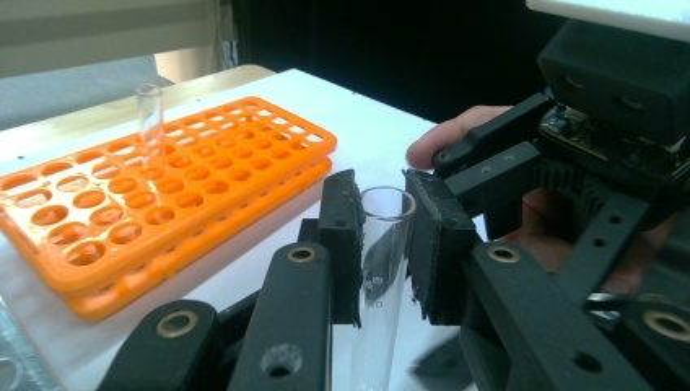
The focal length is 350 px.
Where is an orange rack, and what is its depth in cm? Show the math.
Location: (111, 220)
Edges: (23, 256), (325, 156)
Apparent size = sqrt((325 - 23)^2 + (256 - 156)^2) = 318 px
Actual size: about 22.1 cm
Depth = focal length * actual size / apparent size = 350 * 22.1 / 318 = 24.3 cm
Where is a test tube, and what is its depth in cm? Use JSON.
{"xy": [150, 93], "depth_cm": 22.1}
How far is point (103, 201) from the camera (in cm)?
23.7
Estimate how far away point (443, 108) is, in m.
1.103
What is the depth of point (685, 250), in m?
0.101
